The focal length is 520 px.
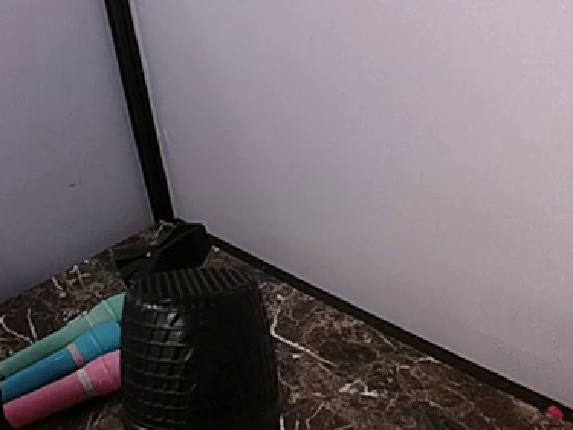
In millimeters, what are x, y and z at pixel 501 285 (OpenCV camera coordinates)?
(230, 75, 524)

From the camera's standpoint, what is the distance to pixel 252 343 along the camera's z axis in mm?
124

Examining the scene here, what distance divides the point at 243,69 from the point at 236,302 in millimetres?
587

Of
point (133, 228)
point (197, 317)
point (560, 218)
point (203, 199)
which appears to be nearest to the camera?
point (197, 317)

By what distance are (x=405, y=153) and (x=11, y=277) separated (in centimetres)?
65.2

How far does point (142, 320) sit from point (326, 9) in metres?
0.488

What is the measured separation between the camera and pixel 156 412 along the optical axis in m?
0.116

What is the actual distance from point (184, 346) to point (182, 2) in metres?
0.676

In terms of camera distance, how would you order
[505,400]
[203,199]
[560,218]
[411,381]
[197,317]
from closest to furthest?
1. [197,317]
2. [560,218]
3. [505,400]
4. [411,381]
5. [203,199]

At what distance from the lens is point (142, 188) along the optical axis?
3.096 feet

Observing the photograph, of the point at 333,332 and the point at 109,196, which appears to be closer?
the point at 333,332

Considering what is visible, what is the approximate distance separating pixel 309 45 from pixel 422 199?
0.697 ft

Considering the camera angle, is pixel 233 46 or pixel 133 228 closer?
pixel 233 46

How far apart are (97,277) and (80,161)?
20.2 centimetres

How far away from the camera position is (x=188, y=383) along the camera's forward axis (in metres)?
0.115

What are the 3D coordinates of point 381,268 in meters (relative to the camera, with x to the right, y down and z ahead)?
(0.118, 0.066, 0.643)

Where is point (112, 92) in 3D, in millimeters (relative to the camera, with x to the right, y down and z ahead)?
(-293, -208, 837)

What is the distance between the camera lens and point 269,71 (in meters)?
0.637

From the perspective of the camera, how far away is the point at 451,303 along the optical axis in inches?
23.04

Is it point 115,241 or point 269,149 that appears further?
point 115,241

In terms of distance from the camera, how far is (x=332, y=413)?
52.9cm

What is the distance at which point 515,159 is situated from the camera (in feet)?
1.511

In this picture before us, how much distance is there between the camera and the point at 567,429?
0.467 m
